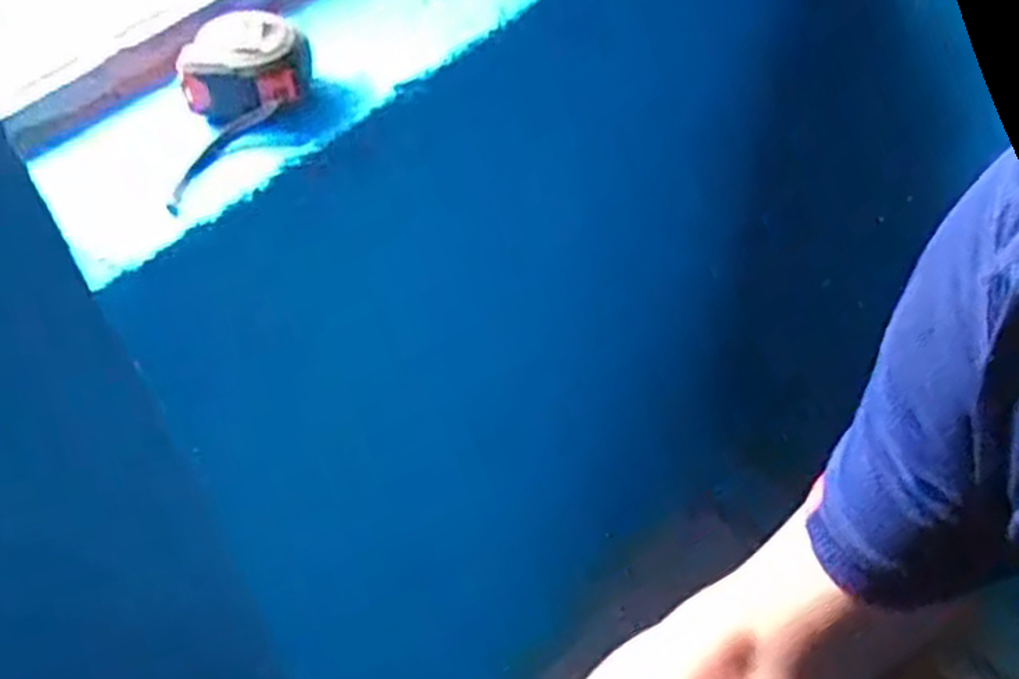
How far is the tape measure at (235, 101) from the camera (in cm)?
57.1
